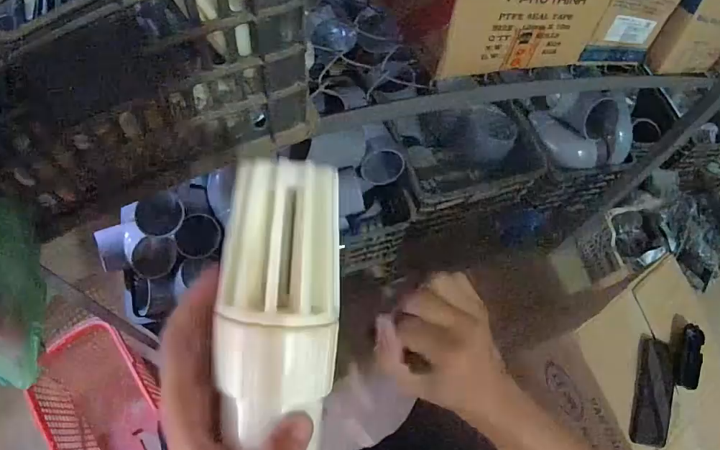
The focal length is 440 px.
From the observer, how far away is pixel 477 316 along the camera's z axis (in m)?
0.307

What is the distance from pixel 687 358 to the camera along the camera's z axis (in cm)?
57.6

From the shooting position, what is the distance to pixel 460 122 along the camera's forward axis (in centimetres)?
120.1

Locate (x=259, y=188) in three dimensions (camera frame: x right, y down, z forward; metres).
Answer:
(-0.047, -0.018, 0.203)

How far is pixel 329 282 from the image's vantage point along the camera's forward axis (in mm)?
213

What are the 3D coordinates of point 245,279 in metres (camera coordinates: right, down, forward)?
(-0.053, 0.025, 0.199)

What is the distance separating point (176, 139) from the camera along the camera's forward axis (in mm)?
368

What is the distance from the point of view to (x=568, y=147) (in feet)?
3.447

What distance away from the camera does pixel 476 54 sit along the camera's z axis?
483 millimetres

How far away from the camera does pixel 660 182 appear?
1194 millimetres

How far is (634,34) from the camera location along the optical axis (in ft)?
1.715

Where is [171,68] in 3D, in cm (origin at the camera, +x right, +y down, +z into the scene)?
(-13.8, -12.4, 30.0)
